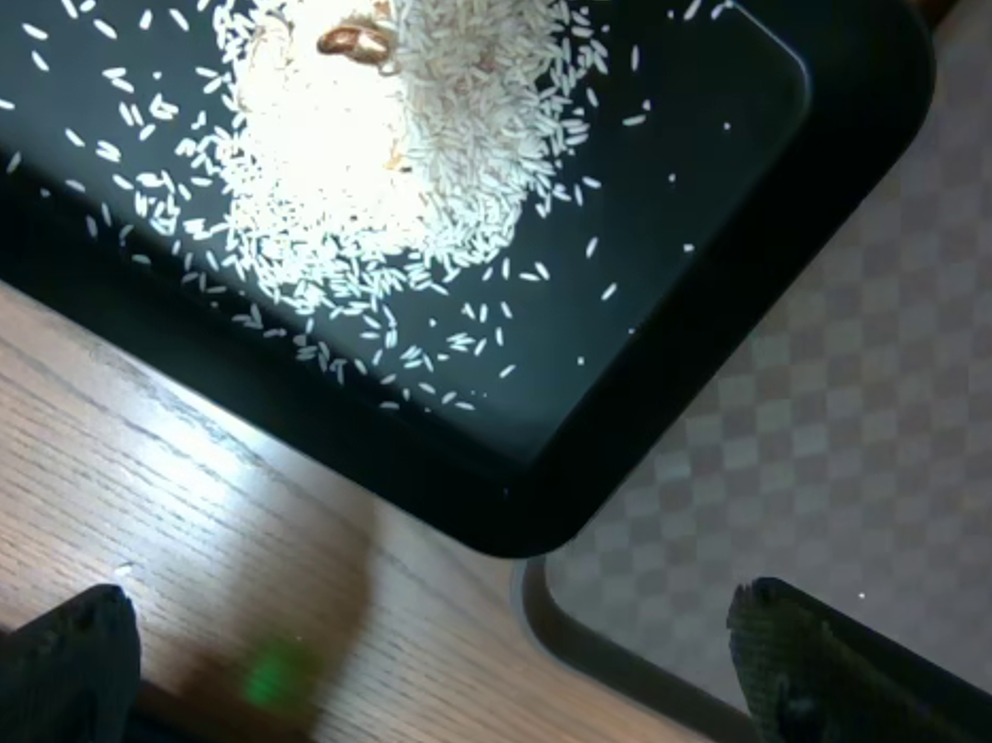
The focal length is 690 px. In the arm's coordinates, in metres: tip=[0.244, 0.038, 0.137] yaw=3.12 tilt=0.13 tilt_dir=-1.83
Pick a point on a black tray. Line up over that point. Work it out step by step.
Black tray: pixel (804, 68)
Where the gripper would land: (415, 333)
Error right in the image ≈ 0.115 m
Error up in the image ≈ 0.085 m
Image right, in the arm's axes = (cos(yaw), sin(yaw)) = (cos(3.12), sin(3.12)) = (-1.000, 0.022)
Image up, in the arm's axes = (-sin(yaw), cos(yaw)) = (-0.022, -1.000)
Move = error right × image right + error up × image up = 0.115 × (-1.000, 0.022) + 0.085 × (-0.022, -1.000) = (-0.117, -0.082) m
Goal = tip + move = (0.244, 0.038) + (-0.117, -0.082) = (0.127, -0.044) m
Length of the move = √((-0.117)² + (-0.082)²) = 0.143 m
Lined up before moving (within 0.02 m)? 0.143 ≥ 0.02, so no
